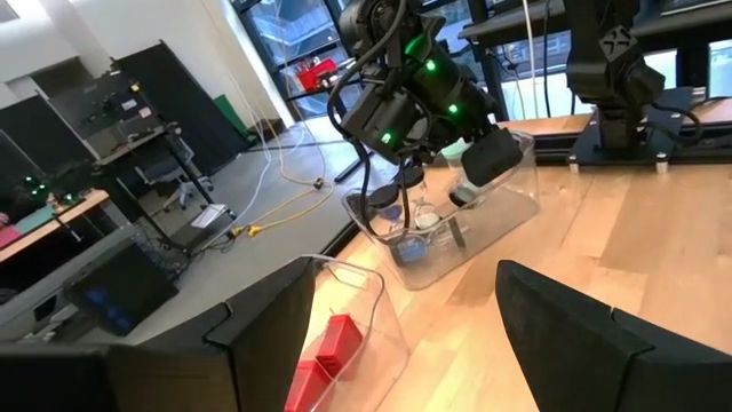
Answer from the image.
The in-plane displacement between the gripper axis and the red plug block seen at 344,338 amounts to 39 millimetres to the left and 226 millimetres down.
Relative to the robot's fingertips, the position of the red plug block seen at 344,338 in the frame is lower.
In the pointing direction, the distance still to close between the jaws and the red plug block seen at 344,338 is 250 millimetres.
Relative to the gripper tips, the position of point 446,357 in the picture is lower.
